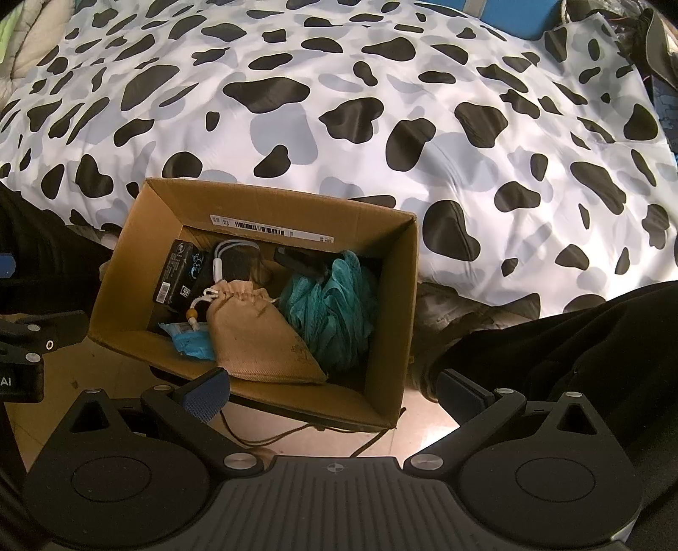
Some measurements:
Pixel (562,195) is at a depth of 29.4cm.
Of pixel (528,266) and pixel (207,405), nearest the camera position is pixel (207,405).
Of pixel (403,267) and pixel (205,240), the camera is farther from pixel (205,240).
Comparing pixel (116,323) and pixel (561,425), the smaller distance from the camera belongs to pixel (561,425).
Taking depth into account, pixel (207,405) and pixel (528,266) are 34.6cm apart.
